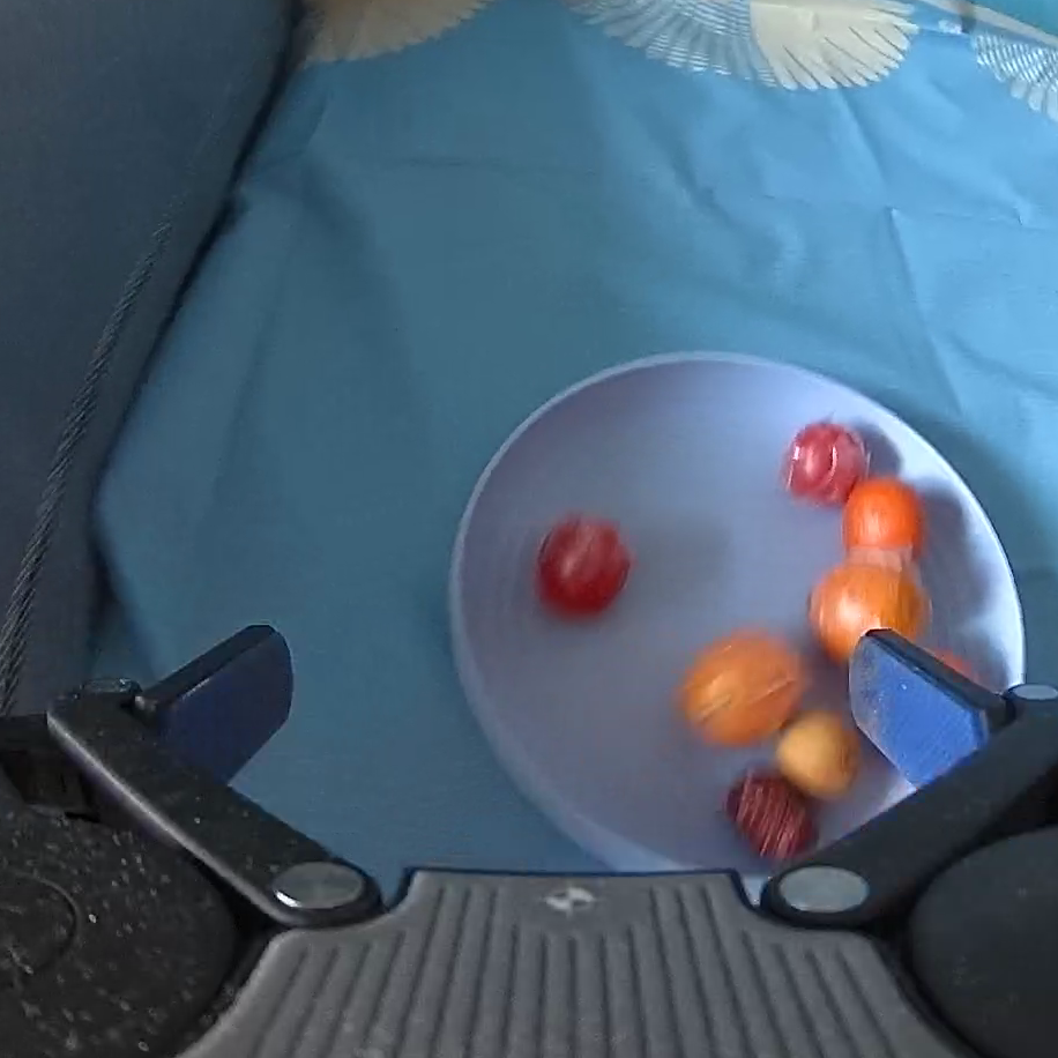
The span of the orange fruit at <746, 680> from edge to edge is 3.8 cm.
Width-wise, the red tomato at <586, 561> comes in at 3.0 cm.
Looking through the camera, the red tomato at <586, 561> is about 27.4 cm away.
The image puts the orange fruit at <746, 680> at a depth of 24.6 cm.
